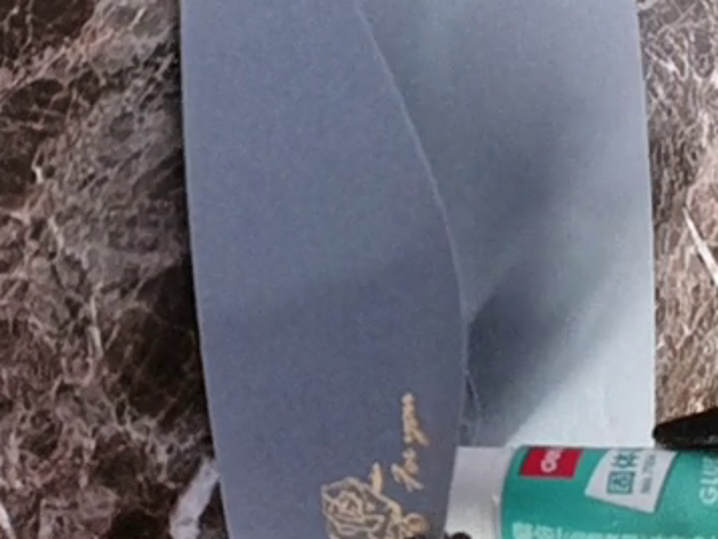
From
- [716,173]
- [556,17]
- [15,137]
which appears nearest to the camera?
[15,137]

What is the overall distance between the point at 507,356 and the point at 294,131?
0.214ft

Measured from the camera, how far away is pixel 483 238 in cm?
13.8

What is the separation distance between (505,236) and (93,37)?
0.291ft

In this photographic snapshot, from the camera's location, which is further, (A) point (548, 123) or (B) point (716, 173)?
(B) point (716, 173)

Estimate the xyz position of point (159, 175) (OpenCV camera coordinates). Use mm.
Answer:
(-33, -15, 111)

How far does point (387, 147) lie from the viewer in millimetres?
125

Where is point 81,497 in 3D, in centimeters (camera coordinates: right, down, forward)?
(-4.8, 4.0, 10.8)

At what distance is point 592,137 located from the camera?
0.492 feet

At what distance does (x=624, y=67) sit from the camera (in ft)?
0.507

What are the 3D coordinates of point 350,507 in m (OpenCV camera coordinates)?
(-0.002, 0.044, 0.123)

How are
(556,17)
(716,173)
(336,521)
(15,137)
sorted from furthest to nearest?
(716,173) → (556,17) → (336,521) → (15,137)

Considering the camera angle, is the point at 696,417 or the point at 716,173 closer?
the point at 696,417

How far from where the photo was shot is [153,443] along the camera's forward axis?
11.3cm

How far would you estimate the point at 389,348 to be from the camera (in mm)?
126

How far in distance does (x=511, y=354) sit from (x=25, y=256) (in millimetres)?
97

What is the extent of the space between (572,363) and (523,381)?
0.015m

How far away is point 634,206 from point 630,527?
0.274 ft

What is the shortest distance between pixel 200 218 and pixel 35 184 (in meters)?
0.028

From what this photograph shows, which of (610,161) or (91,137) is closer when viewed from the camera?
(91,137)

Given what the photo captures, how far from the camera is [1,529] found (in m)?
0.102

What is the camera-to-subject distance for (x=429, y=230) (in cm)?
13.1

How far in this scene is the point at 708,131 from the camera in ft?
0.560
